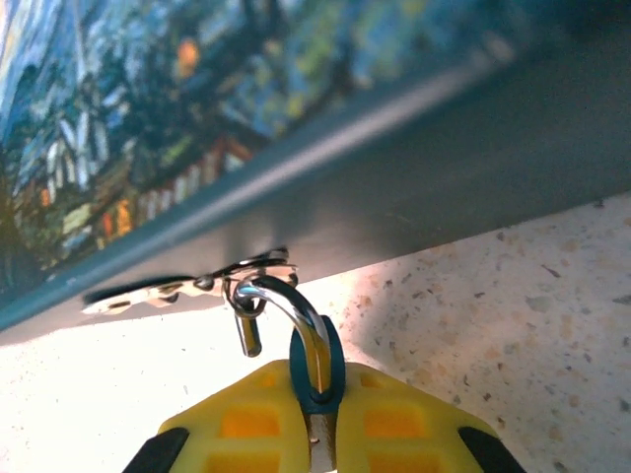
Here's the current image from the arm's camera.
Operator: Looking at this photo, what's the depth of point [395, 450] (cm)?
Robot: 5.9 cm.
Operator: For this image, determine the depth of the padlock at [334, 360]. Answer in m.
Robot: 0.078 m.
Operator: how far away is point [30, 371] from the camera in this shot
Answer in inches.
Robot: 11.4 in.
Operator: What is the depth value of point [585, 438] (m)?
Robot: 0.075 m.
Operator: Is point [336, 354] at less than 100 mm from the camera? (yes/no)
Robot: Yes.
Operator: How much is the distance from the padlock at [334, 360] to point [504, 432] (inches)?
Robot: 1.7 in.
